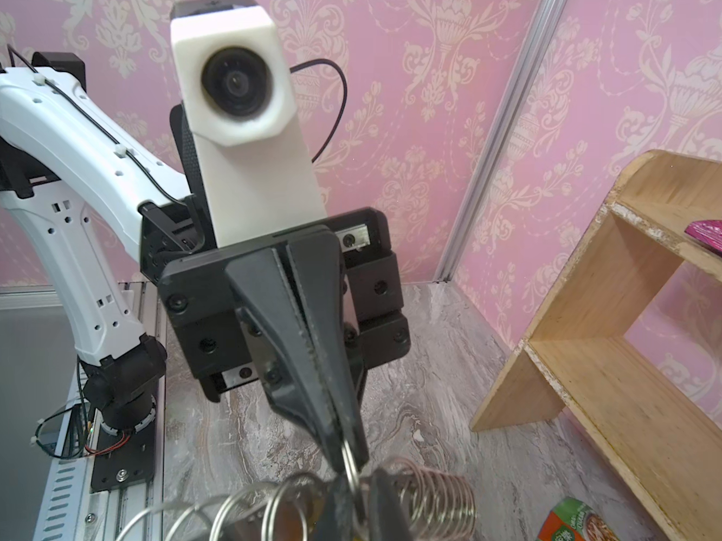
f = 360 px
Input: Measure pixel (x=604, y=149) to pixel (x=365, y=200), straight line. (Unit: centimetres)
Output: about 47.3 cm
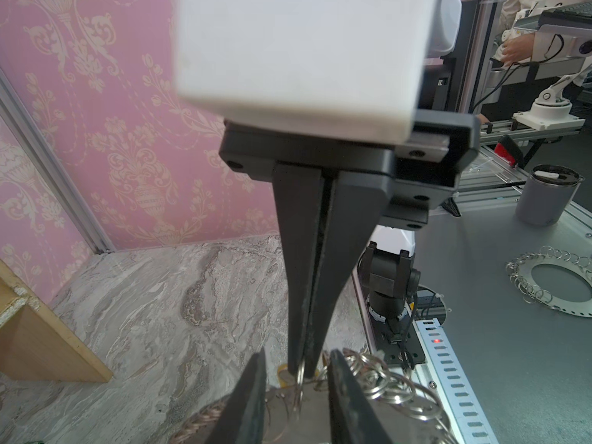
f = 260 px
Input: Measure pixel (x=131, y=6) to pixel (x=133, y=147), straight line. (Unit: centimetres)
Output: about 27.8 cm
